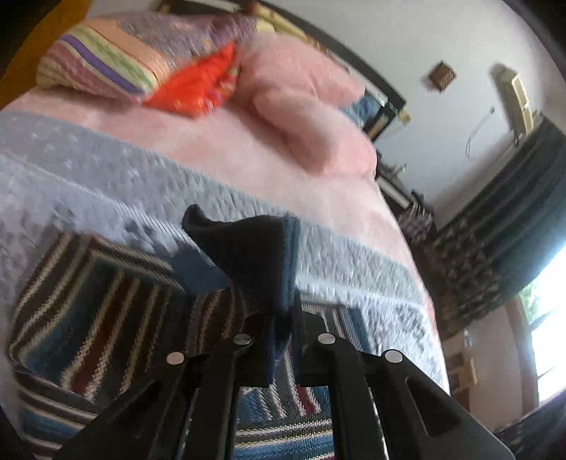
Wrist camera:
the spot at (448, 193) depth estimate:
192.8 cm
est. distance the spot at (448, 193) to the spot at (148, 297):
275.3 cm
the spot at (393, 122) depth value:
140.5 cm
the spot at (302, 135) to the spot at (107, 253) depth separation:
41.1 cm
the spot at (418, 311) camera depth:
56.8 cm
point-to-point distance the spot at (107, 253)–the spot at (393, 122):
190.4 cm
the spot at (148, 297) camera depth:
20.6 cm
